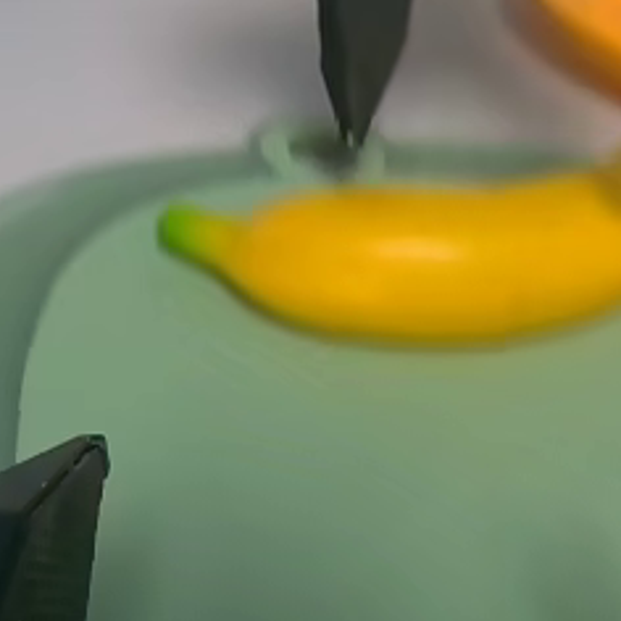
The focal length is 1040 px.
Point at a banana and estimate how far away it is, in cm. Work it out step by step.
Position in the image: (403, 264)
Opposite edges: (455, 187), (482, 340)
Span in the image = √((482 − 455)² + (340 − 187)²) = 155 px
Actual span ≈ 3.7 cm
Distance from the camera = focal length × actual span / span in the image = 1040 × 3.7 / 155 = 24.8 cm
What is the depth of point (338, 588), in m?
0.190
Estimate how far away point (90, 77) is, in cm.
31.7
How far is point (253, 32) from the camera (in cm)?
35.0
